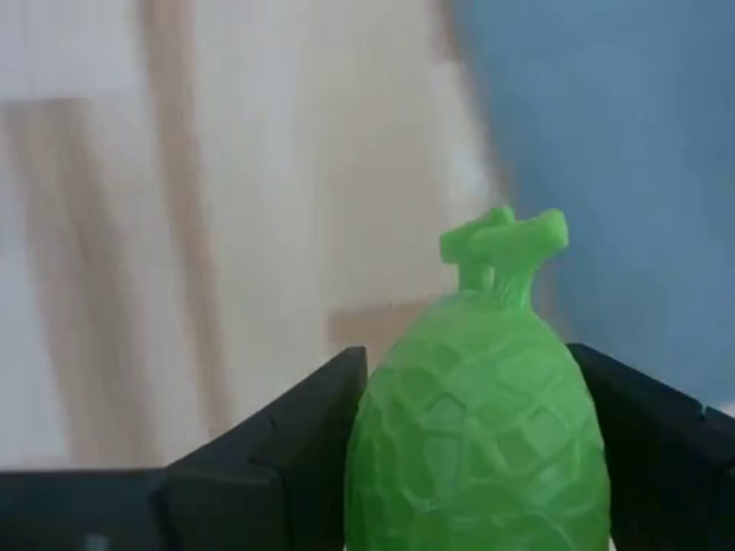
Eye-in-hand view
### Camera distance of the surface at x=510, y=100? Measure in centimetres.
13.8 cm

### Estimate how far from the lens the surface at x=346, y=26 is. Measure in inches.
5.9 in

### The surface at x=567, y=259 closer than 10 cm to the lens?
no

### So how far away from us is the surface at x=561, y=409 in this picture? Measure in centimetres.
6.9 cm

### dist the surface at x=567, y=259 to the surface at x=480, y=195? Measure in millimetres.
34 mm

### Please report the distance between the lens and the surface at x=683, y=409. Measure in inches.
2.7 in

